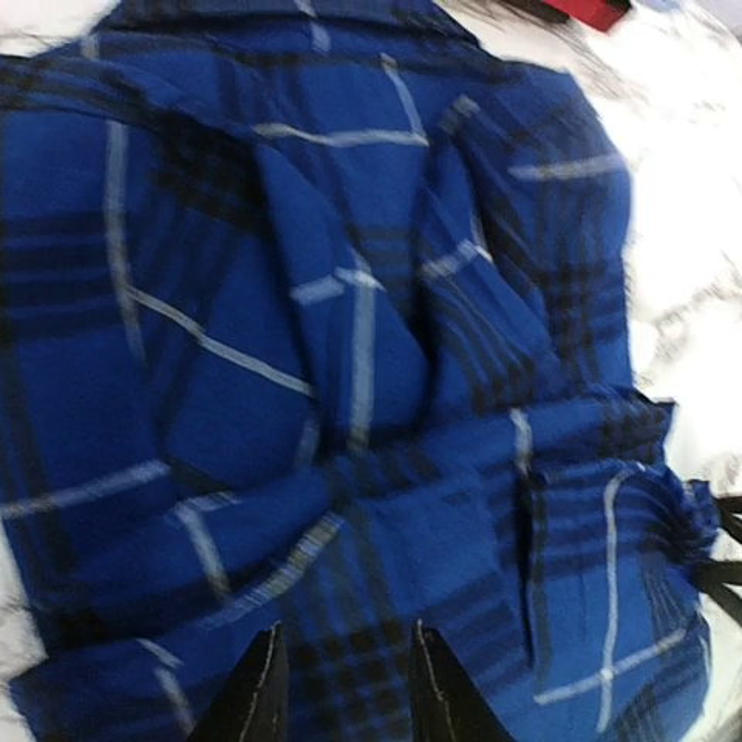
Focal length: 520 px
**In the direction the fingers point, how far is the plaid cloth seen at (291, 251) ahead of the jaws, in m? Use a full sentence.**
The plaid cloth seen at (291, 251) lies ahead of the gripper tips, along the gripper axis, by 0.083 metres.

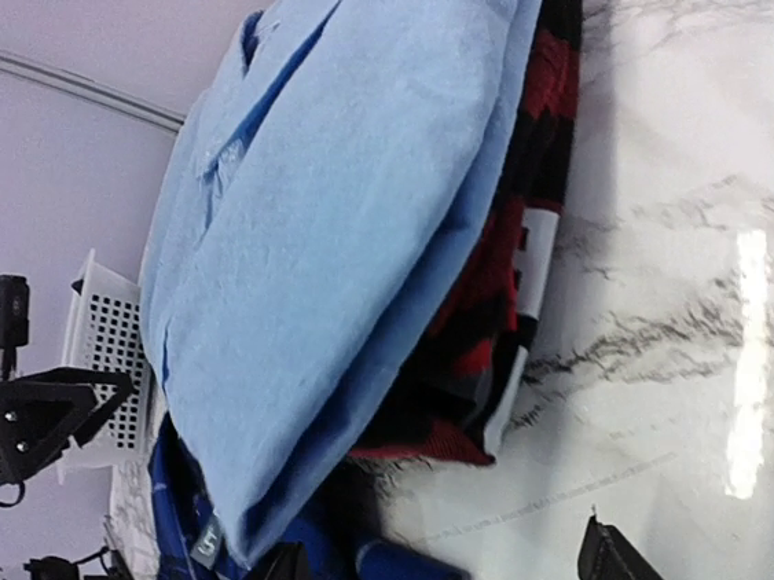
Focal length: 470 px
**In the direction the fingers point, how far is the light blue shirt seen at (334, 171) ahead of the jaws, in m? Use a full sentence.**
The light blue shirt seen at (334, 171) lies ahead of the gripper tips, along the gripper axis, by 0.072 metres.

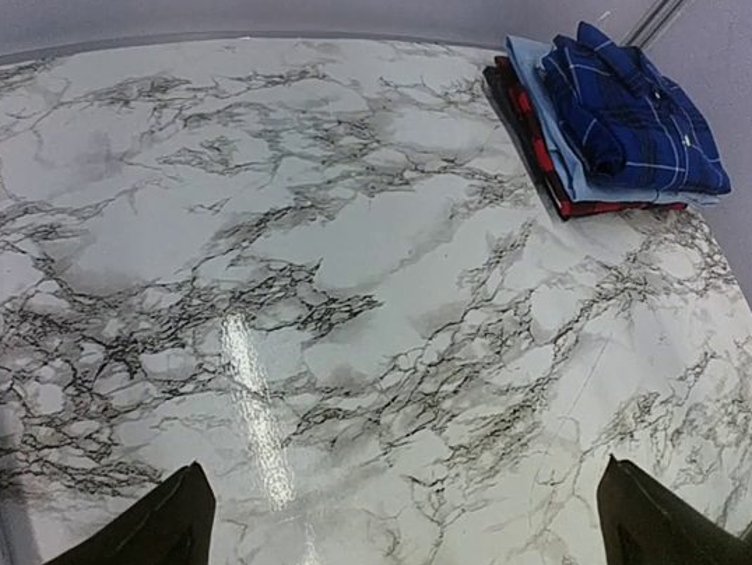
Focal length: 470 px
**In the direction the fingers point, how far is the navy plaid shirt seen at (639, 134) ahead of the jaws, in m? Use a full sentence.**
The navy plaid shirt seen at (639, 134) lies ahead of the gripper tips, along the gripper axis, by 0.377 metres.

